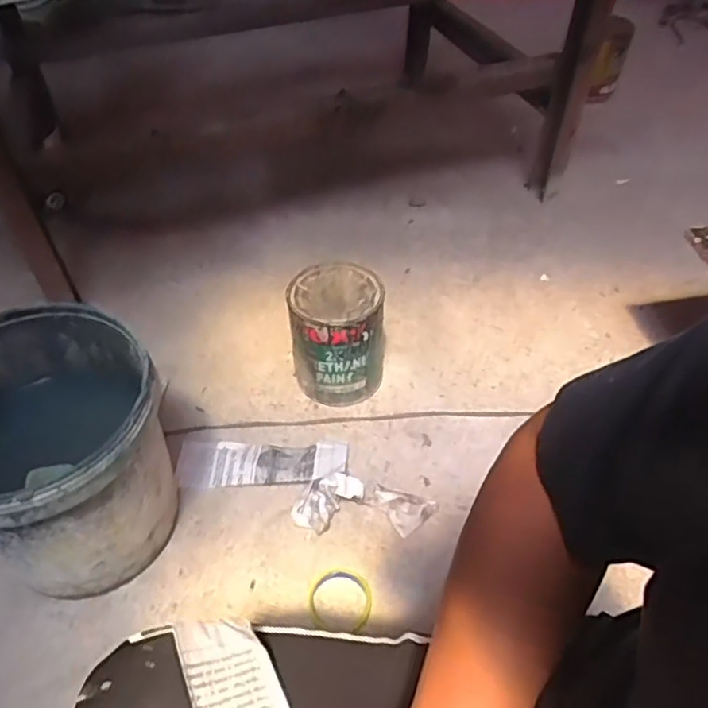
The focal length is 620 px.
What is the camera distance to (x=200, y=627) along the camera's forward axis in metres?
0.39

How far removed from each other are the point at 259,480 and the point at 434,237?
0.69m

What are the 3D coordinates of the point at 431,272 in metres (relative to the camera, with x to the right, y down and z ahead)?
(0.172, -0.180, 1.370)

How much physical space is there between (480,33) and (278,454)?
1.27m

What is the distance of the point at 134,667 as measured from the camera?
409mm

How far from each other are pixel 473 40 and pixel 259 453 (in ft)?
4.28

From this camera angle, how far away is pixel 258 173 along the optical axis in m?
1.41

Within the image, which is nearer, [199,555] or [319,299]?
[199,555]

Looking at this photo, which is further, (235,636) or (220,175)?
(220,175)

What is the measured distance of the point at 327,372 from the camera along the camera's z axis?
1076 millimetres

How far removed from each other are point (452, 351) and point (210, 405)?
1.543ft

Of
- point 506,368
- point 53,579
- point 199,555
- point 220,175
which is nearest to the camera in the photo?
point 53,579

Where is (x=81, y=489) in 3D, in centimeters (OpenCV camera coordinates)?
(-30.4, 15.1, 69.3)

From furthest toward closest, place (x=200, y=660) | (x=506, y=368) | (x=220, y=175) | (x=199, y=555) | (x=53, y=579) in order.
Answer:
(x=220, y=175)
(x=506, y=368)
(x=199, y=555)
(x=53, y=579)
(x=200, y=660)

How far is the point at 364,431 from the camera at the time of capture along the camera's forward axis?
1093mm

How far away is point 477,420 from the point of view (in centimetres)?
111.2

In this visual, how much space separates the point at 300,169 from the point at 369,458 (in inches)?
27.92

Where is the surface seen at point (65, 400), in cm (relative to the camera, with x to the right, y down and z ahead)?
(-42.8, 6.8, 91.6)

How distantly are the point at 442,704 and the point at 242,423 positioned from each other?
82.9 cm

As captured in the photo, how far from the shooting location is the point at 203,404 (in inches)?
44.80

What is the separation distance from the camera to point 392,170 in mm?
1499

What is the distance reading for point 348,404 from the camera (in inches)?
44.34

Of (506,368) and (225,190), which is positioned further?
(225,190)
